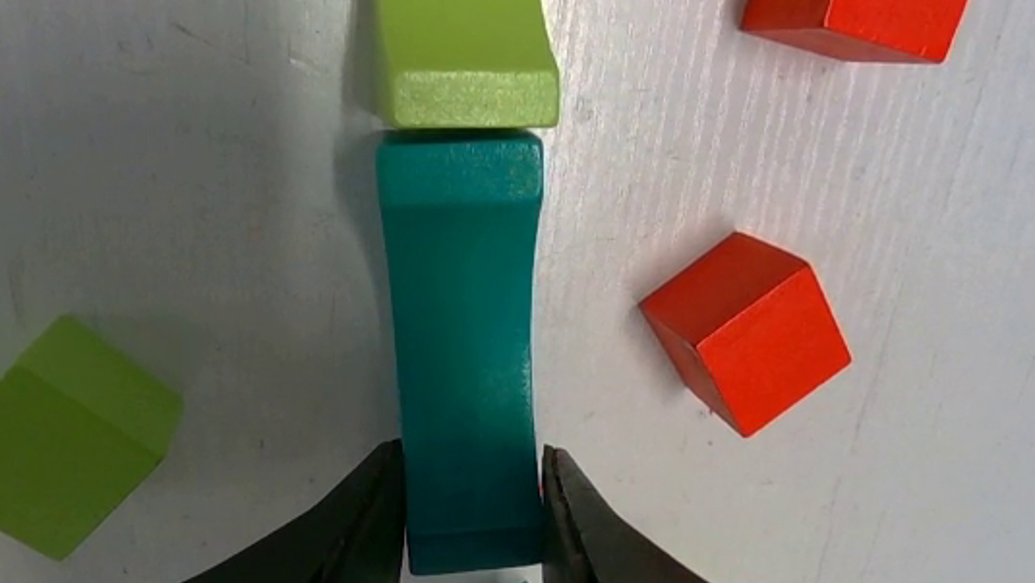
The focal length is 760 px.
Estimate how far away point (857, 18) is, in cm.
11.7
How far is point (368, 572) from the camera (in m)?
0.096
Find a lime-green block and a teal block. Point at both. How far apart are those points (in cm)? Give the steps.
Lime-green block: pixel (70, 430), depth ≈ 11.2 cm
Teal block: pixel (461, 198), depth ≈ 11.8 cm
Offset across the image ≈ 6.8 cm
Depth offset = 11.8 − 11.2 = 0.6 cm
Distance = √(offset across the image² + depth offset²) = √(6.8² + 0.6²) = 6.8 cm
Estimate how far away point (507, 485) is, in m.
0.136
